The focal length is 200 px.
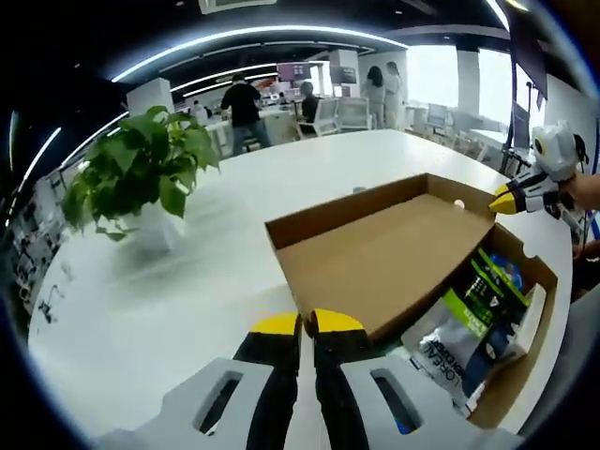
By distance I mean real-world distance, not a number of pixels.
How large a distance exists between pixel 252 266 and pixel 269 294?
2.59 inches

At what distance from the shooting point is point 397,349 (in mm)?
149

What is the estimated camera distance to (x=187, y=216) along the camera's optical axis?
0.467 meters

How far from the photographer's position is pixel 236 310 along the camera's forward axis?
0.246 metres

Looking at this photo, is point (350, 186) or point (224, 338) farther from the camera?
point (350, 186)

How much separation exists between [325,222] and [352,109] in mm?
2993

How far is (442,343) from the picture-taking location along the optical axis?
135 millimetres

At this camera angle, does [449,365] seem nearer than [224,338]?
Yes

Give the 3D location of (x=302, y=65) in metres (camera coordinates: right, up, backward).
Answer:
(-0.085, 2.639, -2.535)

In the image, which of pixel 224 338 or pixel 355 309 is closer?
pixel 355 309

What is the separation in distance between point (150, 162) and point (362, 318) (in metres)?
0.372

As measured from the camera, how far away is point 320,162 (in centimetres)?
65.0

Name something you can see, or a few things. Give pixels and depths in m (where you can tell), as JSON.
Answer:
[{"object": "potted green plant", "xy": [141, 183], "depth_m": 0.234}, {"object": "cardboard shoe box", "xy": [511, 375]}, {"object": "packet", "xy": [469, 323]}]

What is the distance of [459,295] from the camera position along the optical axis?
16.1 centimetres

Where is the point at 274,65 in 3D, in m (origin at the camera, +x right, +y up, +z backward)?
(-1.052, 5.007, -4.743)

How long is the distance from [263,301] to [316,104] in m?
2.605

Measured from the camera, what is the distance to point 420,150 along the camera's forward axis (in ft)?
2.353

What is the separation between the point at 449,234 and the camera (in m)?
0.201
